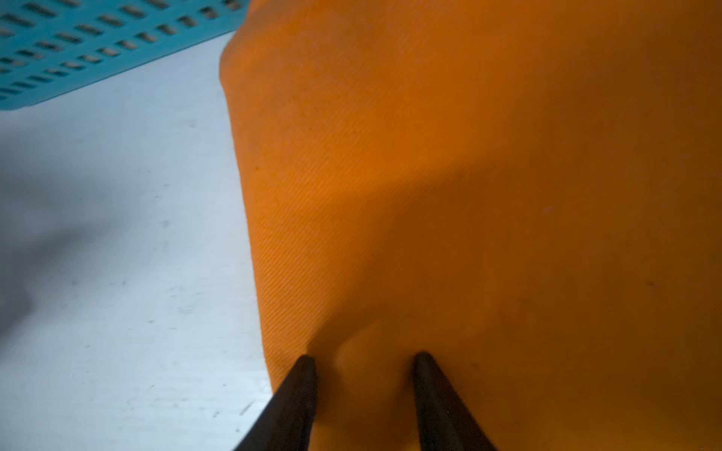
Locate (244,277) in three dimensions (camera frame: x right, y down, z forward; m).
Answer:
(-0.054, 0.023, 0.118)

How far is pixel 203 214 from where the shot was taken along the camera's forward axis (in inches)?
4.81

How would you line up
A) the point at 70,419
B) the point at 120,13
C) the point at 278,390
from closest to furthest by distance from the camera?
1. the point at 278,390
2. the point at 120,13
3. the point at 70,419

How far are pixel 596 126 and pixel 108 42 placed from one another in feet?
0.703

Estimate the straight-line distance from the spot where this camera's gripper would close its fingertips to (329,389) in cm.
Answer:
1.5

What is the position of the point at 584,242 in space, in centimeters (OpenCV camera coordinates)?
(7.7, 0.6, 8.7)

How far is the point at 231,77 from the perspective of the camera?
0.319 feet

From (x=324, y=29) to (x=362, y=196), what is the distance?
2.11 inches

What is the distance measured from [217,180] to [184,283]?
0.050 m

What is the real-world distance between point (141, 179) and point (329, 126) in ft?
0.363

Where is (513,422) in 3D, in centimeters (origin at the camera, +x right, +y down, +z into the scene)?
(5.2, 6.3, 8.6)

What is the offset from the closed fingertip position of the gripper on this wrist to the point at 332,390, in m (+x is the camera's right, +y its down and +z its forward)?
(-0.010, 0.002, -0.010)

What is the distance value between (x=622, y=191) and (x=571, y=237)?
2.1 centimetres

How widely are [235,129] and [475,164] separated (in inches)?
3.55

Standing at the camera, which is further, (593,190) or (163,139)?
(163,139)

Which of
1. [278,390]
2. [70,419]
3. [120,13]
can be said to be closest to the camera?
[278,390]

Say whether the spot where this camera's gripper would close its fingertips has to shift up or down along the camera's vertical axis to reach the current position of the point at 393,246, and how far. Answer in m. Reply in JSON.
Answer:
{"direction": "up", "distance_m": 0.044}

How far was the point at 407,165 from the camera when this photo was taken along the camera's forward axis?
0.085 m

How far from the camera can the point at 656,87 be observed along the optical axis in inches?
3.22

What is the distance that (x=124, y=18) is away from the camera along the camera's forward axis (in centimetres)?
11.7

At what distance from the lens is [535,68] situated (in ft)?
0.278

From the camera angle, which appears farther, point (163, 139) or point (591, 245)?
point (163, 139)

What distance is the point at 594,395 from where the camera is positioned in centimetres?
8.5

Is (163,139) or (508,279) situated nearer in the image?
(508,279)

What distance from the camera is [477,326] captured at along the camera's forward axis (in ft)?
0.289

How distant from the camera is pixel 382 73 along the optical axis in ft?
0.272

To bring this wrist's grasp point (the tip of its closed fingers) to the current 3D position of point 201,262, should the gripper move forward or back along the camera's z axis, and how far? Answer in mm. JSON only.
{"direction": "forward", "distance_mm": 27}
